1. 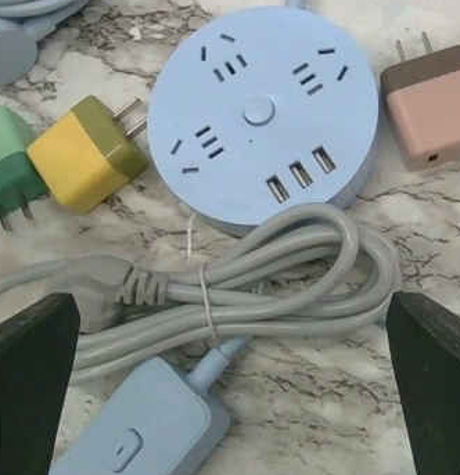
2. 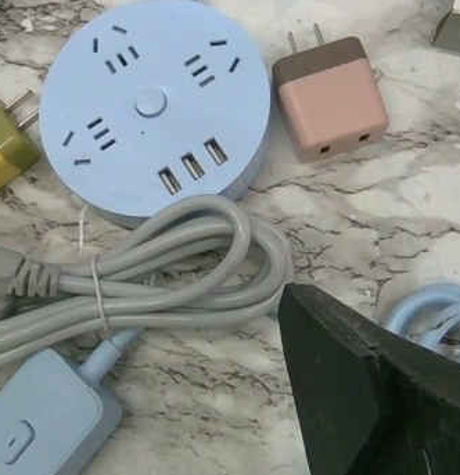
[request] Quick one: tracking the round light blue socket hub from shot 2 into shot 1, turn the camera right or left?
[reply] Right.
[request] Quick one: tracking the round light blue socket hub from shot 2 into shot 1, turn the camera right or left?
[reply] Right.
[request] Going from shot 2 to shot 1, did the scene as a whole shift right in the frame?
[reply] Yes.
